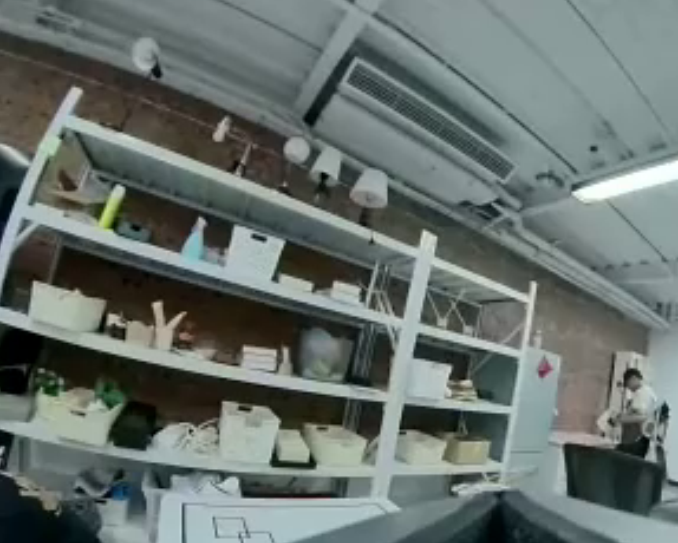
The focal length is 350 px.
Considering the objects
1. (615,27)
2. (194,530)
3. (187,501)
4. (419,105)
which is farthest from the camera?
(419,105)

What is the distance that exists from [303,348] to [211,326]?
71.6cm

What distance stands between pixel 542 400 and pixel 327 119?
2.57 m

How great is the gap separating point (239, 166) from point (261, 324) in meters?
0.98

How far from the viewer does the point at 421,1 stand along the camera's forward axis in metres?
1.62

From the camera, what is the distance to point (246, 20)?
7.028 ft

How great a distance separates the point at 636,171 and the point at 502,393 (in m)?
1.83

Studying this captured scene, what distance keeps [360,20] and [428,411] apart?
262.2cm

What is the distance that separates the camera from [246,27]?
2.20 metres

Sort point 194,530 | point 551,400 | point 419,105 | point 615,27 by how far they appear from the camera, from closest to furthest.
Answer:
point 194,530
point 615,27
point 419,105
point 551,400

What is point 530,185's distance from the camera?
8.802 ft

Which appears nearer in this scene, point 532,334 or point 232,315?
point 232,315

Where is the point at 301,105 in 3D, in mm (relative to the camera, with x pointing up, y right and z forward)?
(1134, -305, 2514)

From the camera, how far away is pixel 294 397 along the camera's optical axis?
238.0 cm

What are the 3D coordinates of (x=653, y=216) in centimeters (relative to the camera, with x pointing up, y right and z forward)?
(59.4, 261.7, 227.5)

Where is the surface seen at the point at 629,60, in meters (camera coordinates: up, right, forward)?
(1.181, 1.346, 1.306)

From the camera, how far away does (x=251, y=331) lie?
2397mm

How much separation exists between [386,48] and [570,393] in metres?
3.72

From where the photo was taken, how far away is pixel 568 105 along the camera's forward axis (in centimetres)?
178.1

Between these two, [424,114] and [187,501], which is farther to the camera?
[424,114]

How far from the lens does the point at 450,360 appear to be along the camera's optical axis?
2759 mm

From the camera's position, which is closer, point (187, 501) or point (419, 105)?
point (187, 501)

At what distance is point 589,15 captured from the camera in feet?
4.05
